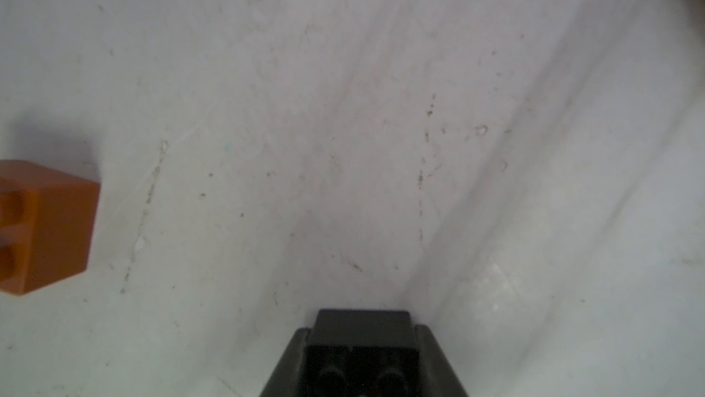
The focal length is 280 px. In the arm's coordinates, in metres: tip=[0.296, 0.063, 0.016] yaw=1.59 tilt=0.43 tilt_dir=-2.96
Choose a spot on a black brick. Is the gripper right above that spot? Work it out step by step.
Black brick: pixel (361, 356)
Spot straight below the gripper: (362, 343)
Error right in the picture ≈ 0.001 m
Error up in the picture ≈ 0.006 m (measured in the arm's xy plane; from this camera angle, the point appears below the landing spot)
Picture right, in the arm's axes = (cos(yaw), sin(yaw)) = (cos(1.59), sin(1.59)) = (-0.019, 1.000)
Picture up, in the arm's axes = (-sin(yaw), cos(yaw)) = (-1.000, -0.019)
Move = error right × picture right + error up × picture up = 0.001 × (-0.019, 1.000) + 0.006 × (-1.000, -0.019) = (-0.006, 0.001) m
New position = tip + move = (0.296, 0.063) + (-0.006, 0.001) = (0.290, 0.064) m
Distance to move = √((-0.006)² + 0.001²) = 0.006 m
Lined up (within 0.02 m)? 0.006 < 0.02, so yes
